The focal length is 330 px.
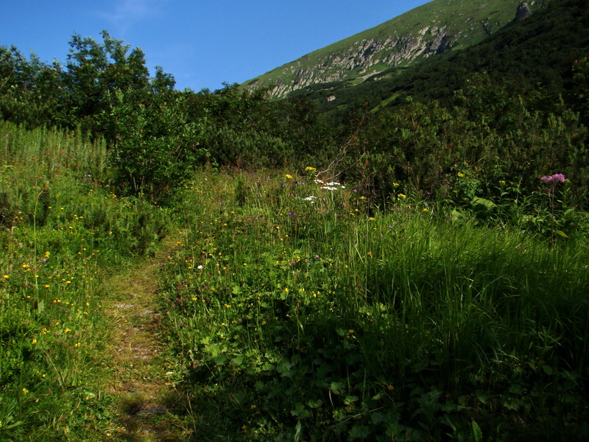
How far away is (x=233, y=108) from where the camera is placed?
18149 millimetres

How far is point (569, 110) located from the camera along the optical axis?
19.4 ft

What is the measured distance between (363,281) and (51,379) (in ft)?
7.98

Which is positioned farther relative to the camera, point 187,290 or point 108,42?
point 108,42

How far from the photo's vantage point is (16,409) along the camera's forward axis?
1.96 meters

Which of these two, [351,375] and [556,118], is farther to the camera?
[556,118]

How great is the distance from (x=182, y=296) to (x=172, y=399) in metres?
1.32

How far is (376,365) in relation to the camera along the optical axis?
2.15 m

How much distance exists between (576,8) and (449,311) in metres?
108

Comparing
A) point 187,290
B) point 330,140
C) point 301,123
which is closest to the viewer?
point 187,290

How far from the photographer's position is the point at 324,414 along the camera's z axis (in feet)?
6.75

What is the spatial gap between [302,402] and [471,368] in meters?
1.06

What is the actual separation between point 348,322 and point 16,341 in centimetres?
244

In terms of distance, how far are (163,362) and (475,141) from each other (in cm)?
612

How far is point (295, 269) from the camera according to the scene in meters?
3.34

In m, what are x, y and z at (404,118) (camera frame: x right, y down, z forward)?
(2.31, -2.14, 7.03)

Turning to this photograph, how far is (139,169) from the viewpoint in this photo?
6.35 meters

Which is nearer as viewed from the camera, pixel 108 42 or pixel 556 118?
pixel 556 118

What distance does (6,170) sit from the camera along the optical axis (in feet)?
19.9

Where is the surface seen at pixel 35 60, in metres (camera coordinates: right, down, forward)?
(-20.66, -12.78, 26.37)

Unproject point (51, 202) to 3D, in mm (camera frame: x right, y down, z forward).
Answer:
(-3755, -291, 5102)

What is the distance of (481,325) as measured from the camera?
2107mm

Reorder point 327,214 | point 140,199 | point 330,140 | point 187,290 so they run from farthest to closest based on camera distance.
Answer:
point 330,140 → point 140,199 → point 327,214 → point 187,290
